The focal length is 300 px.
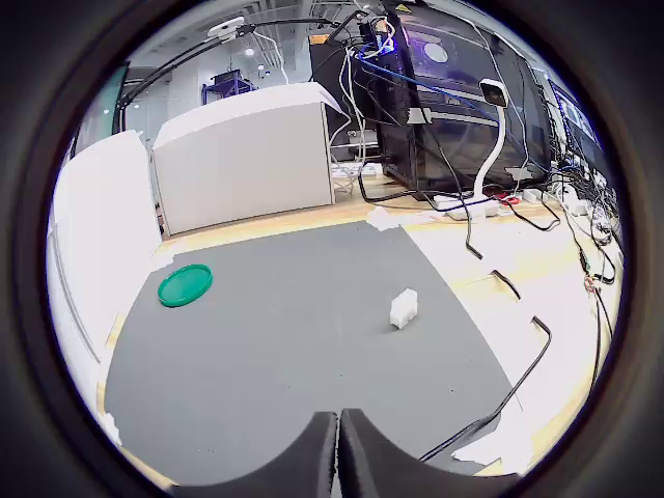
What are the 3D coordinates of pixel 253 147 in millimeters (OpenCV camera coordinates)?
(-135, -182, 440)

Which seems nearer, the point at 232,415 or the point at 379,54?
the point at 232,415

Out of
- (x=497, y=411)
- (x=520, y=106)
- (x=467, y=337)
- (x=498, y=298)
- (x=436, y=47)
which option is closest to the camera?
(x=497, y=411)

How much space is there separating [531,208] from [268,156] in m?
0.509

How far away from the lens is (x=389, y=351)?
0.696ft

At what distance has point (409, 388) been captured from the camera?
17.7cm

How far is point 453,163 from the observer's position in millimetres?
459

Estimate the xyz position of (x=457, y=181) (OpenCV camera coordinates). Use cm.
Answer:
(20.2, -12.7, 43.3)

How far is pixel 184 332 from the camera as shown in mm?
249

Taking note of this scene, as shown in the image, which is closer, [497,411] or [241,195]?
[497,411]

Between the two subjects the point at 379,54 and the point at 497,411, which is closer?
the point at 497,411

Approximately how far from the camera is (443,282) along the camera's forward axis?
0.279 m

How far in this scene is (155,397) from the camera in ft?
0.544

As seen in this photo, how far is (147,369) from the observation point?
0.196m

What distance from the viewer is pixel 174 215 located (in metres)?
0.479

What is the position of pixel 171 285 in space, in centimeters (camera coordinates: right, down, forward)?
(-21.4, 3.8, 32.5)

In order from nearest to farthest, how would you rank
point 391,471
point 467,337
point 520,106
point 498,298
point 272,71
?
point 391,471 → point 467,337 → point 498,298 → point 520,106 → point 272,71

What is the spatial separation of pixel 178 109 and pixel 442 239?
467.4cm

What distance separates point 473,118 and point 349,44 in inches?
11.96

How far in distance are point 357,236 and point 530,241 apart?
26.3 centimetres

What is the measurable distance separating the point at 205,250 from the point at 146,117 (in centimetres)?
432.7

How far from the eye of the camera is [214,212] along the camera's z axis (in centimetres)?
49.0

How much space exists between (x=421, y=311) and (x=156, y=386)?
25.7cm
